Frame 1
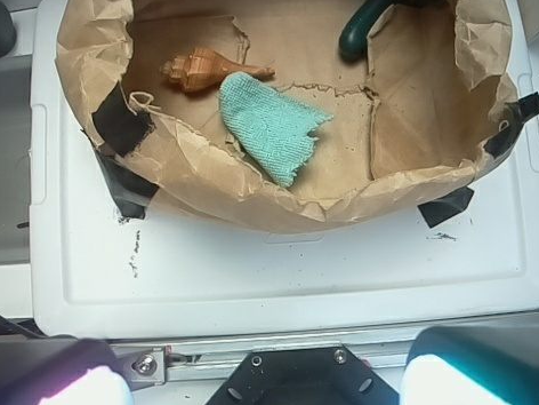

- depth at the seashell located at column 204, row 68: 11 inches
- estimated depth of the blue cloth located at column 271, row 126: 11 inches
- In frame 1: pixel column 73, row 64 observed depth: 8 inches
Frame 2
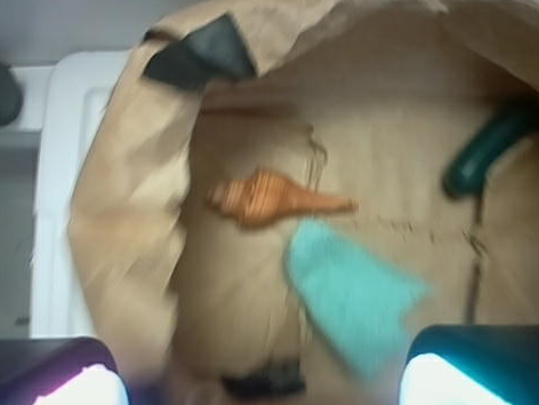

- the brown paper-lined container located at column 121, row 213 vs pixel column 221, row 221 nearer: the brown paper-lined container located at column 121, row 213
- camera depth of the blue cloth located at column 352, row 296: 8 inches
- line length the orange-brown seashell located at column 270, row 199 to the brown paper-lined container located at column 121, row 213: 4 inches
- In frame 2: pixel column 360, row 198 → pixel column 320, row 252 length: 2 inches
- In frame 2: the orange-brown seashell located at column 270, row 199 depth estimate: 8 inches
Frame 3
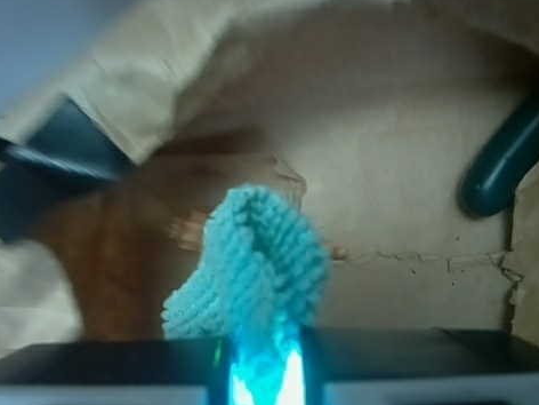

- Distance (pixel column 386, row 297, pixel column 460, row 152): 3 inches
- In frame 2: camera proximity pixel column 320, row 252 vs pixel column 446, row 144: pixel column 320, row 252
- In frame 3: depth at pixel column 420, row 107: 7 inches
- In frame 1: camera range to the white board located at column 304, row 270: 11 inches
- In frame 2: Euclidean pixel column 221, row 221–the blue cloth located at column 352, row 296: 3 inches
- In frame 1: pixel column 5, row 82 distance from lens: 13 inches
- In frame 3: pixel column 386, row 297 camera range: 7 inches
